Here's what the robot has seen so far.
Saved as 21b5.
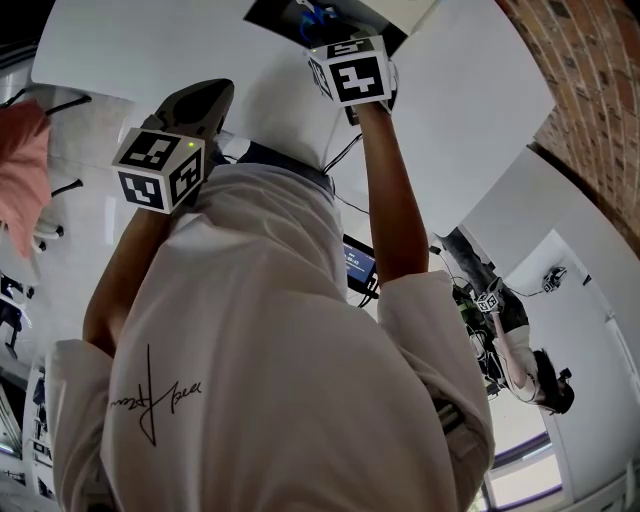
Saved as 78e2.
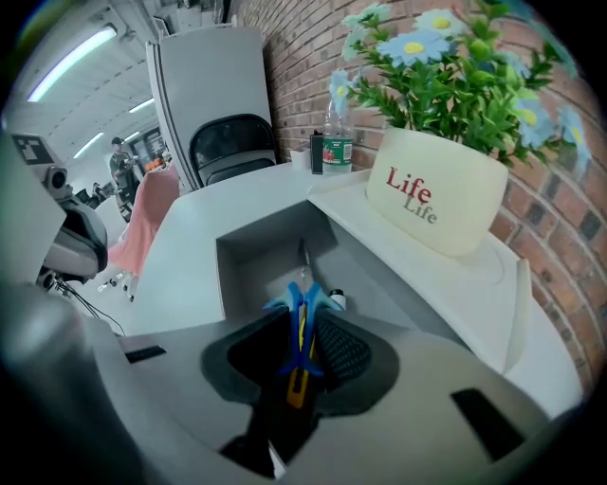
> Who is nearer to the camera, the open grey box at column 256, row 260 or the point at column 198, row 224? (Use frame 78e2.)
open grey box at column 256, row 260
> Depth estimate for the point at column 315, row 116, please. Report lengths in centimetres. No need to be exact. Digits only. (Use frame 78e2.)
46
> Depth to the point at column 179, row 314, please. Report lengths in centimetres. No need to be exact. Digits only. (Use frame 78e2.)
14
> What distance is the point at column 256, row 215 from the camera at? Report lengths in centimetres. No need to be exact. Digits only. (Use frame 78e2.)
28
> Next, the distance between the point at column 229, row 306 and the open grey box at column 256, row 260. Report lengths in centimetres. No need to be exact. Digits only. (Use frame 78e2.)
9
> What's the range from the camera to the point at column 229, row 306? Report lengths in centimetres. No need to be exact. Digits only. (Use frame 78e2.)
10
